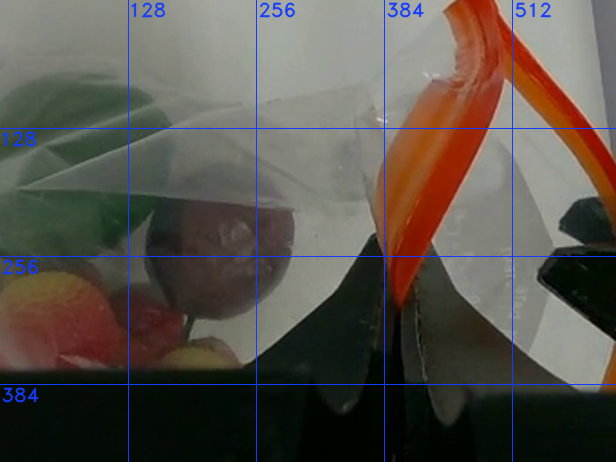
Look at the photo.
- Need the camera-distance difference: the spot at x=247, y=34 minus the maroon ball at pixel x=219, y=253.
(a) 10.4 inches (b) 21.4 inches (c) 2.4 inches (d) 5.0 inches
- (c)
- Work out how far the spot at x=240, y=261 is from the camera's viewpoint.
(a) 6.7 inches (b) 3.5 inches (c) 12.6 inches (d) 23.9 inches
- (c)
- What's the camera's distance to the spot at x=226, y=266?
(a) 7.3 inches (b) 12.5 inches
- (b)
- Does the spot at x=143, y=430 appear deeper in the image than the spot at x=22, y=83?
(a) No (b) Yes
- (a)
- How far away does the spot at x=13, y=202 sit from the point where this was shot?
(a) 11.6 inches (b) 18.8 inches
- (a)
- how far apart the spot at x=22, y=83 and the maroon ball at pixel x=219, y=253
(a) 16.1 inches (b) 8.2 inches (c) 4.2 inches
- (c)
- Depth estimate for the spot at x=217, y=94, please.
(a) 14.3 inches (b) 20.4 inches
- (a)
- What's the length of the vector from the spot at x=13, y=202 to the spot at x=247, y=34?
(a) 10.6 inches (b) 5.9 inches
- (b)
